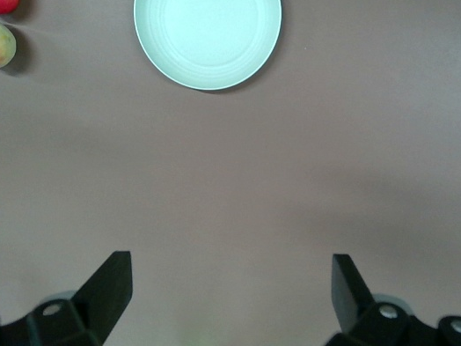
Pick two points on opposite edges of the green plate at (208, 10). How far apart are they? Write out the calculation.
Physical size ~ 23.0 cm
Opposite edges: (133, 12), (281, 12)
Size in pixels = 281 - 133 = 148 px
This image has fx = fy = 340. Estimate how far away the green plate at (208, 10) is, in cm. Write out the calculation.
Depth = focal length * physical size / size in pixels = 340 * 23.0 / 148 = 52.8 cm
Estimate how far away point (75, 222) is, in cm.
61.9
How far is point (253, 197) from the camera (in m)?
0.59
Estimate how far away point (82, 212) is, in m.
0.61
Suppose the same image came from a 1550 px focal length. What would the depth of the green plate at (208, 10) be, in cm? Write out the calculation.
Depth = focal length * physical size / size in pixels = 1550 * 23.0 / 148 = 240.9 cm
